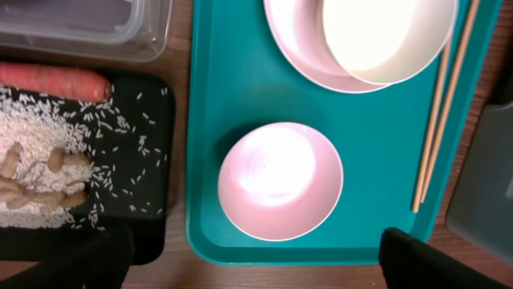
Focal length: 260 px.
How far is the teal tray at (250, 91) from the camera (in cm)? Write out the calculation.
Real size ≈ 30.2 cm
Edge pixels: (188, 132), (461, 132)
Size in the image = 461 - 188 = 273 px
Depth = focal length * real size / size in the image = 260 * 30.2 / 273 = 28.8 cm
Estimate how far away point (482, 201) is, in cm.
30.0
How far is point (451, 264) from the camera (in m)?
0.07
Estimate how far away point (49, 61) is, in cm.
23.1
